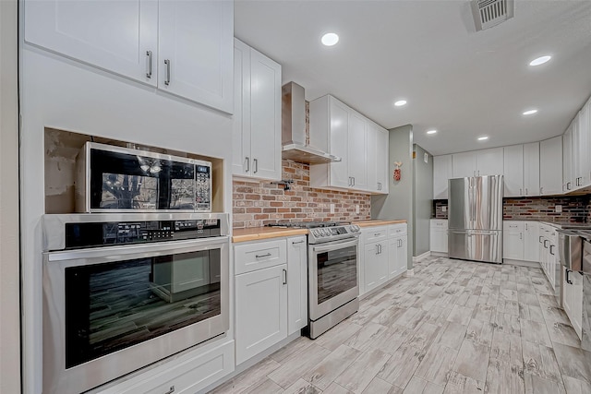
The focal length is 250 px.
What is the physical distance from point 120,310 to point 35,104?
926mm

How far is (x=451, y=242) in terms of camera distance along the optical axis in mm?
5441

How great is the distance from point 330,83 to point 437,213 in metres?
4.95

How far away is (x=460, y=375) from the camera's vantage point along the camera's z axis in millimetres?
1704

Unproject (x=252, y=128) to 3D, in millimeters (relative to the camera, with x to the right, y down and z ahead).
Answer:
(-369, -586, 2154)

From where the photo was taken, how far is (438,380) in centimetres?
165

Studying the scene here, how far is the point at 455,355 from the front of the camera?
6.31 ft

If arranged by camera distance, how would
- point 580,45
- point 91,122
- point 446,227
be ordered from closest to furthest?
point 91,122, point 580,45, point 446,227

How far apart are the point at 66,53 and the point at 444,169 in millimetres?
6641

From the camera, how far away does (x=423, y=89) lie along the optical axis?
2.88 m

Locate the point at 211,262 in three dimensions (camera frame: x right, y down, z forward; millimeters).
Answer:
(-504, 395, 1514)

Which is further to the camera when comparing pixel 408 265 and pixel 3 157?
pixel 408 265

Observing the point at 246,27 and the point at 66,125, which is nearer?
the point at 66,125

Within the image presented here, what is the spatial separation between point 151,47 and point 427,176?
19.1 feet

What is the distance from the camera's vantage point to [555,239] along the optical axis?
10.1 feet

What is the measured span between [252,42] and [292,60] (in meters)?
0.42

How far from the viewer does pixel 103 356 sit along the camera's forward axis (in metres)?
1.11

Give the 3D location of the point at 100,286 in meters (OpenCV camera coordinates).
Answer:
(-0.86, 0.39, 1.10)

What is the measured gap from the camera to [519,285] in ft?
11.9

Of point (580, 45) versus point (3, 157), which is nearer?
point (3, 157)

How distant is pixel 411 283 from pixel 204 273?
10.8 ft

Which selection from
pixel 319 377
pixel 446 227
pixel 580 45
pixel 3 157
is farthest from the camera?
pixel 446 227

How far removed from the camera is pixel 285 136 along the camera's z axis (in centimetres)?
268
